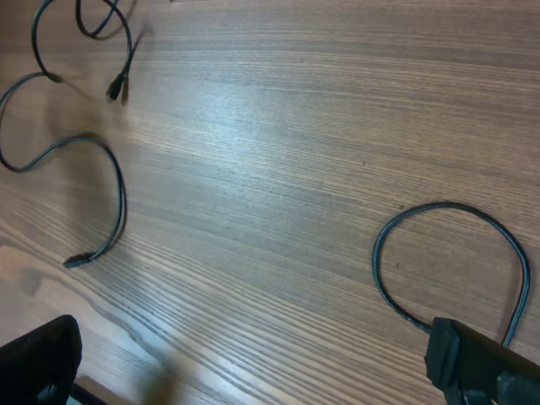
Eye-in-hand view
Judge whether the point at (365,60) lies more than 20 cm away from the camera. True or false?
true
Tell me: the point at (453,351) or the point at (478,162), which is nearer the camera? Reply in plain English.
The nearer one is the point at (453,351).
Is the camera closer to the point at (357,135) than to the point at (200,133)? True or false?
true
